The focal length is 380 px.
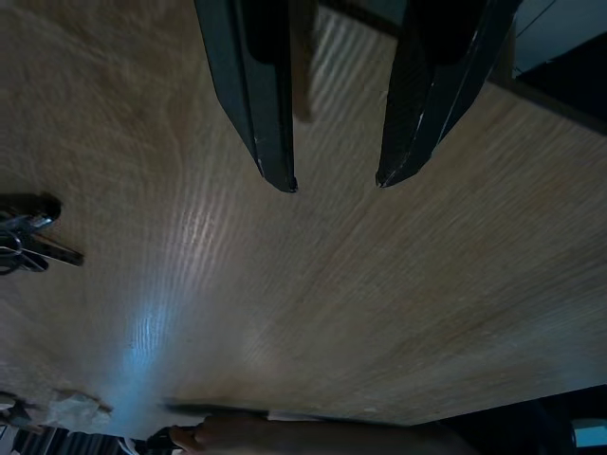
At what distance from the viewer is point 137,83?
0.402 ft

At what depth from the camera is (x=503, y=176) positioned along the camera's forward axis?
0.140 meters

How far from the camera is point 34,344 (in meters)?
0.395

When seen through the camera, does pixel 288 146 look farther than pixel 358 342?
No

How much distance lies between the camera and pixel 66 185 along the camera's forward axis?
17.0cm

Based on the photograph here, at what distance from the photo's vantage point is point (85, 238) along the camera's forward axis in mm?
206

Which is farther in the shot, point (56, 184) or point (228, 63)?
point (56, 184)

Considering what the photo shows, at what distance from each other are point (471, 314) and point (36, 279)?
11.39 inches

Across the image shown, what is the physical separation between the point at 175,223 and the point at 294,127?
0.290 feet

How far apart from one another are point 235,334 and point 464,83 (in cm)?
27.6

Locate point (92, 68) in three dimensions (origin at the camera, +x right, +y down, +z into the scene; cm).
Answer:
(-6.8, -5.4, 11.9)

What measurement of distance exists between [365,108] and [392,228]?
0.218ft

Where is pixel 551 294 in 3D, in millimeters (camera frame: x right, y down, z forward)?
(135, 31, 206)

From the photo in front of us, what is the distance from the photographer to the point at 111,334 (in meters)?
0.341

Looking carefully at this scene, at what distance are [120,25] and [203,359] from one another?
332 millimetres

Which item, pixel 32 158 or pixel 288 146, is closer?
pixel 288 146

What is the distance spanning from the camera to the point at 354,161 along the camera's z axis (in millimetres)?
142

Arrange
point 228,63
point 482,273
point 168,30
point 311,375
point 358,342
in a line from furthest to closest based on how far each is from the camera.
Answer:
1. point 311,375
2. point 358,342
3. point 482,273
4. point 168,30
5. point 228,63

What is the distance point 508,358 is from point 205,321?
0.237 meters

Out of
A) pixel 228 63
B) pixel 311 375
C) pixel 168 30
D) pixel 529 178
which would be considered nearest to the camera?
pixel 228 63

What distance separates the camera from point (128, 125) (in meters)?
0.138

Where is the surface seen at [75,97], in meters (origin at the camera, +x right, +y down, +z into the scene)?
(-0.079, -0.049, 0.129)

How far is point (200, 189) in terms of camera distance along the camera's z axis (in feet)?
0.539
